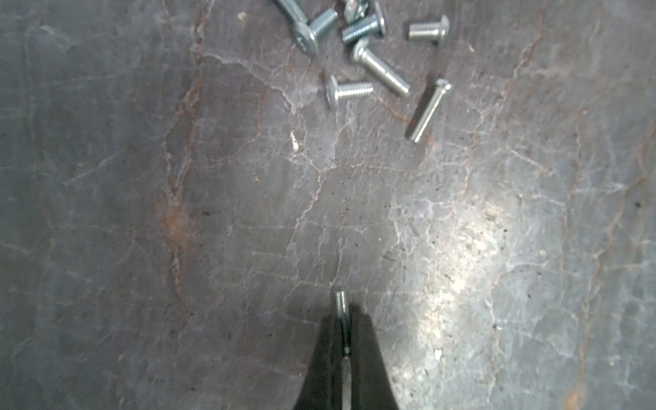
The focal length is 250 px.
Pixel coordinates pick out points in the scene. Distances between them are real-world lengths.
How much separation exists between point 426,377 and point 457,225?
0.057 meters

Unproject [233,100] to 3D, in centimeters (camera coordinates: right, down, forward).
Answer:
(-3.5, -3.7, 9.4)

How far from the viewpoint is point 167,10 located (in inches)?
3.63

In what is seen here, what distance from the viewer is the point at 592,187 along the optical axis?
0.088 m

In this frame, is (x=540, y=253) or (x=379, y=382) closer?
(x=379, y=382)

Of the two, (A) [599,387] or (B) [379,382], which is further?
(A) [599,387]

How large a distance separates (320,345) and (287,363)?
0.032 meters

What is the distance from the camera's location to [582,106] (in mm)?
85

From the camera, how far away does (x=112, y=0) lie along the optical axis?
0.306ft

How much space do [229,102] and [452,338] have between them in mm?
119

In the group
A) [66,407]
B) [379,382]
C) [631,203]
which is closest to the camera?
[379,382]

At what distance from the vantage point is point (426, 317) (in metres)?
0.097

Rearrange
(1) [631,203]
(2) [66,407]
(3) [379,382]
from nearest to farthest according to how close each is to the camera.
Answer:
(3) [379,382], (1) [631,203], (2) [66,407]

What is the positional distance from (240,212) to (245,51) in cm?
5.6

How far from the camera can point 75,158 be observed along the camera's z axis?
0.100 metres

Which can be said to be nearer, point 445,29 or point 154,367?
point 445,29

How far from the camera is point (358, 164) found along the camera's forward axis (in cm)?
9.3

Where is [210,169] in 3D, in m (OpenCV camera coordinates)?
(-0.044, -0.013, 0.097)

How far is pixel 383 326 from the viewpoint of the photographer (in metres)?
0.098

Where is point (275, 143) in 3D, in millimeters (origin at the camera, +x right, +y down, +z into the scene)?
(-19, -22, 94)

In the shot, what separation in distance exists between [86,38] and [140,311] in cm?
9.8

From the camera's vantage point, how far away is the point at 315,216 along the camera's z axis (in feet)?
0.315

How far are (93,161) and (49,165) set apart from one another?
0.017 metres
